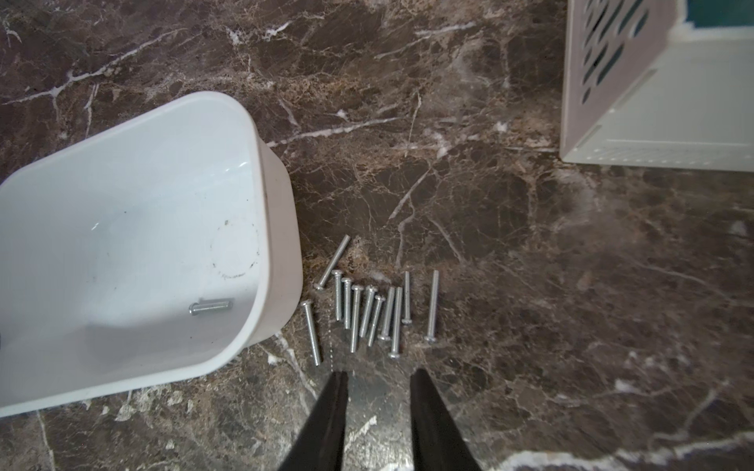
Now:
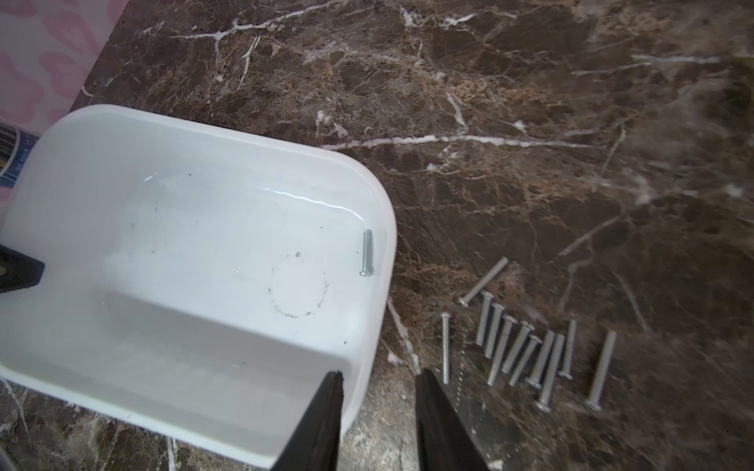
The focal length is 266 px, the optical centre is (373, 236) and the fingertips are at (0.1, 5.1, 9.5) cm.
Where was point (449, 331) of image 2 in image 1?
[313, 316]
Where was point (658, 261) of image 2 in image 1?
[460, 201]
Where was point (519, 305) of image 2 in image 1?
[366, 273]
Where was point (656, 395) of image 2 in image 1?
[476, 312]
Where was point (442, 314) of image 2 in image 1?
[304, 303]
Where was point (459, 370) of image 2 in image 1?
[329, 349]
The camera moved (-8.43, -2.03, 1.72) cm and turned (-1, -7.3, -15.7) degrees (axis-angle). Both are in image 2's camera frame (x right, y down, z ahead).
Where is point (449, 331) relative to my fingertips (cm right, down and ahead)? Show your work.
Match in image 1: (313, 316)
Lens distortion: small
With the camera's turn undone = (313, 316) rotated by (1, 7.3, 15.7) degrees = (330, 295)
Parallax in x = 330 − 449 = -119 px
Pixels from centre = 330 − 373 = -43 px
Depth = (focal length × move right − pixels from centre × move ahead) ÷ parallax = (266 × (-8.43) − (-43) × 1.72) ÷ (-119) = (-2242.38 − (-73.96)) ÷ (-119) = -2168.42 ÷ (-119) = 18.2 cm
Right of the camera ≈ 5.2 cm
Down from the camera ≈ 6.1 cm
From the fingertips = (right, down, depth) − fingertips = (5.2, 6.1, 18.2) − (0.1, 5.1, 9.5) = (5.1, 1.0, 8.7) cm
Between the fingers? no
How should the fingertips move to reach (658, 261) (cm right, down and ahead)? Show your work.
Match in image 1: (460, 201)
Lens distortion: small
With the camera's turn undone = (460, 201) rotated by (1, 7.3, 15.7) degrees = (507, 225)
Parallax in x = 507 − 658 = -151 px
Pixels from centre = 507 − 373 = 134 px
Depth = (focal length × move right − pixels from centre × move ahead) ÷ parallax = (266 × (-8.43) − 134 × 1.72) ÷ (-151) = (-2242.38 − 230.48) ÷ (-151) = -2472.86 ÷ (-151) = 16.4 cm
Right of the camera = (x − centre x) × depth ÷ focal length = (658 − 373) × 16.4 ÷ 266 = 17.6 cm
Down from the camera = (y − centre y) × depth ÷ focal length = (261 − 236) × 16.4 ÷ 266 = 1.5 cm
From the fingertips = (right, down, depth) − fingertips = (17.6, 1.5, 16.4) − (0.1, 5.1, 9.5) = (17.5, -3.6, 6.9) cm
Between the fingers? no
